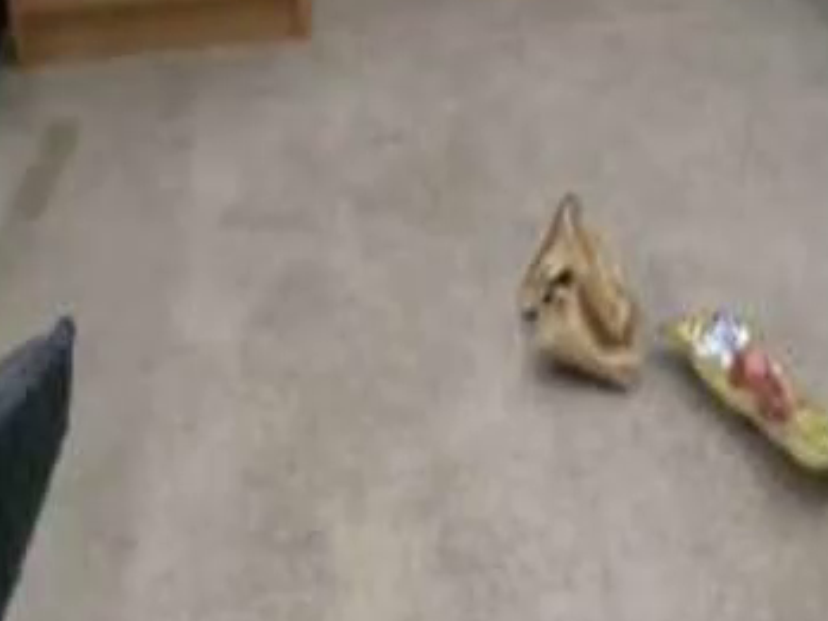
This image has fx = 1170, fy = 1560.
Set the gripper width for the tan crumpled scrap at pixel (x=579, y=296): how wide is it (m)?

0.076 m

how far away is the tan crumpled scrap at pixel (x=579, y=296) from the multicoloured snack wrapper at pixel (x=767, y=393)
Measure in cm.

16.1 cm

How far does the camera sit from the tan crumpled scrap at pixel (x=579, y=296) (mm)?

937 mm

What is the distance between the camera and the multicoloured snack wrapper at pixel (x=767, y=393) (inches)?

33.9 in

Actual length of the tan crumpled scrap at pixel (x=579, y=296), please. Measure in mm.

132 mm

